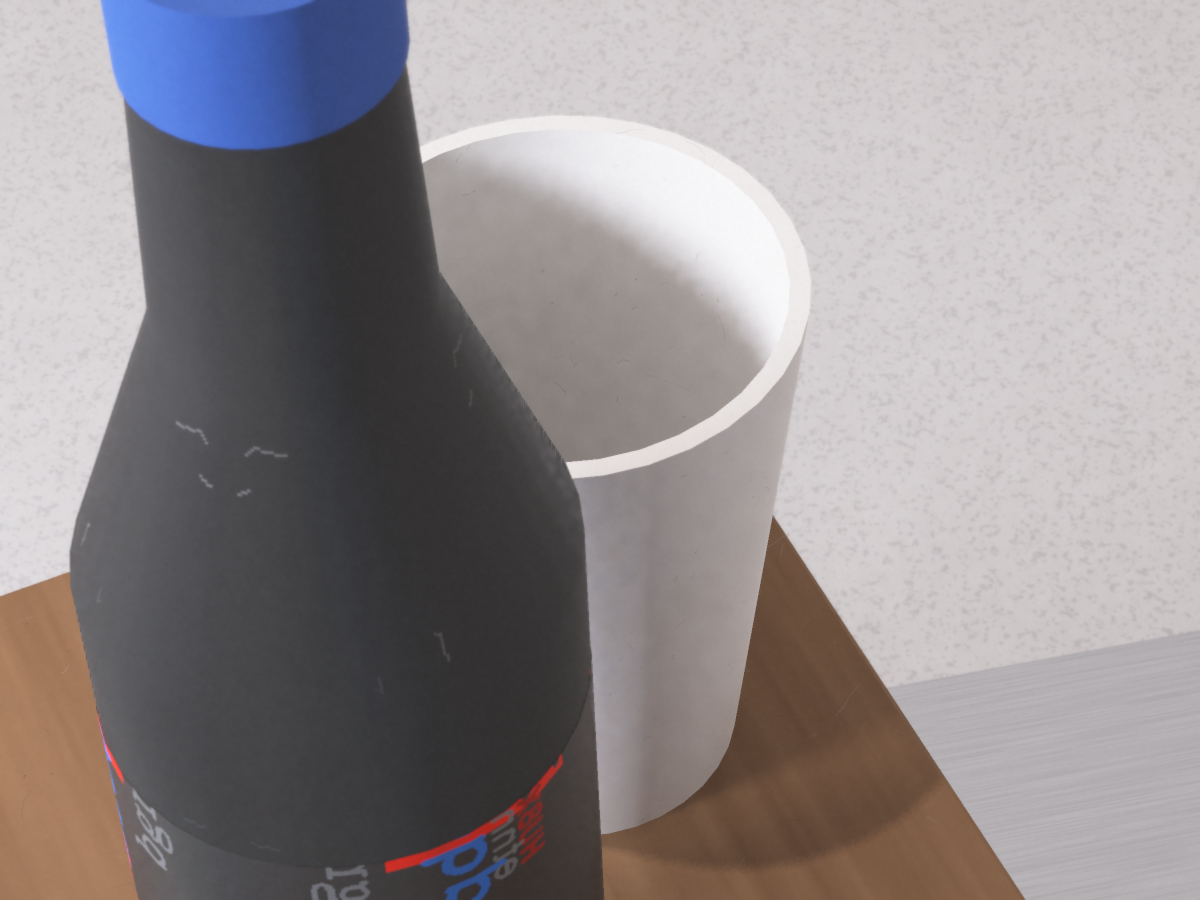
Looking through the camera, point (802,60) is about 1.8m away.
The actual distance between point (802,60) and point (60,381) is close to 0.4m.
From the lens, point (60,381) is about 1.7m away.
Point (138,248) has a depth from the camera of 1.8m.
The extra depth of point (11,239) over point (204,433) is 1.4m.
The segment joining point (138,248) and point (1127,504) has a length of 0.5m.
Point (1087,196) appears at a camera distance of 1.8m.
